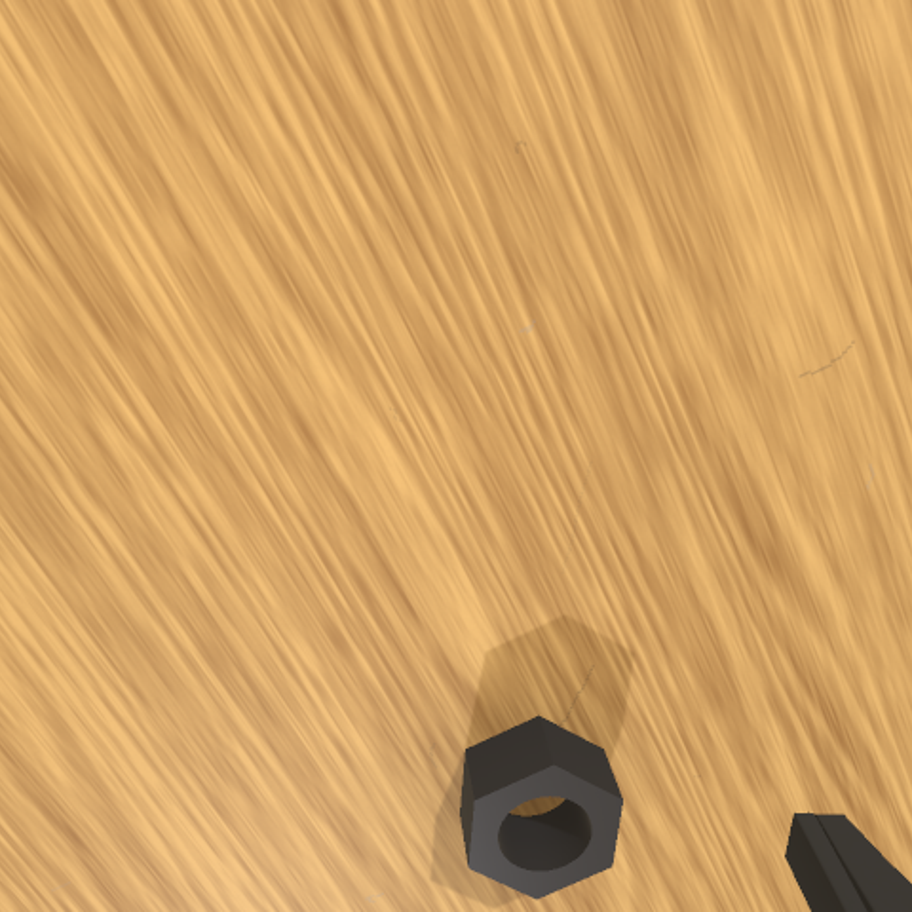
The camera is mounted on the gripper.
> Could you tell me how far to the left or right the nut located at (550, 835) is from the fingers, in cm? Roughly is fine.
right by 4cm
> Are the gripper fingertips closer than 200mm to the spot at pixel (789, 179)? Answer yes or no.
yes
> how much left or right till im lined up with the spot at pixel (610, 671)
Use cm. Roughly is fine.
right by 6cm
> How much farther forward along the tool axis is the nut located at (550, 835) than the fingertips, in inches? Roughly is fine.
4in
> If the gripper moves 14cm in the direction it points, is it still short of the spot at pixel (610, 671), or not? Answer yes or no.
no
